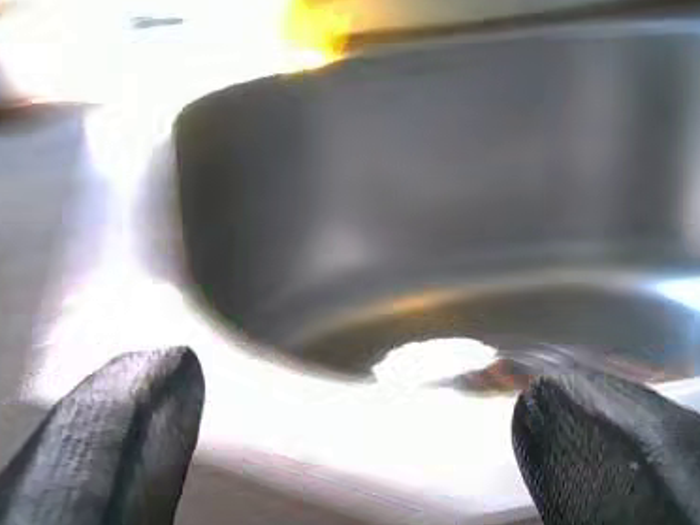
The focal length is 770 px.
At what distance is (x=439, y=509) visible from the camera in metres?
0.113

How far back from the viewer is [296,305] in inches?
21.88

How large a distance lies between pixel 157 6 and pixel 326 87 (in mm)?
146

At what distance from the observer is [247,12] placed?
1.853 ft

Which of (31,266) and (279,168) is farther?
(279,168)

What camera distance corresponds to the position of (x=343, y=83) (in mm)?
565

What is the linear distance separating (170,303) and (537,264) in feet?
1.572

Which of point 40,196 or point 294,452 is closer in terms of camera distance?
point 294,452

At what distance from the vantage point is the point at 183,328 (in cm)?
18.0

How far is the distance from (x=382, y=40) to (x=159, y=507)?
54.9 cm

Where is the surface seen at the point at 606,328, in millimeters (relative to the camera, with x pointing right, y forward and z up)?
(191, 577, -50)

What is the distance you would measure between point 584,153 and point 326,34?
21.9 centimetres

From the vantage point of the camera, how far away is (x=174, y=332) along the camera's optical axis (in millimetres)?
179

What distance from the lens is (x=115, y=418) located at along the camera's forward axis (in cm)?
7.4

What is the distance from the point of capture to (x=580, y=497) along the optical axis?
0.086 meters

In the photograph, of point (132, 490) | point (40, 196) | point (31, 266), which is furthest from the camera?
point (40, 196)

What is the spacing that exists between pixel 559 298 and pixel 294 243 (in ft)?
0.707

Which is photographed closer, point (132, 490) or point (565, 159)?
point (132, 490)

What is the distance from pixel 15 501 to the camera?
0.205 feet

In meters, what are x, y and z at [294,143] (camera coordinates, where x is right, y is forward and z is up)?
(-0.040, 0.552, 0.084)

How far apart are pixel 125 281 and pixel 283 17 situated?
371mm

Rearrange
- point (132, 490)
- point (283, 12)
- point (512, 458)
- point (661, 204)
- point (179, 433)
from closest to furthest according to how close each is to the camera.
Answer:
point (132, 490) < point (179, 433) < point (512, 458) < point (283, 12) < point (661, 204)

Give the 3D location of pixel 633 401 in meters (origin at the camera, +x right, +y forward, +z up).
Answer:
(0.031, 0.084, -0.015)
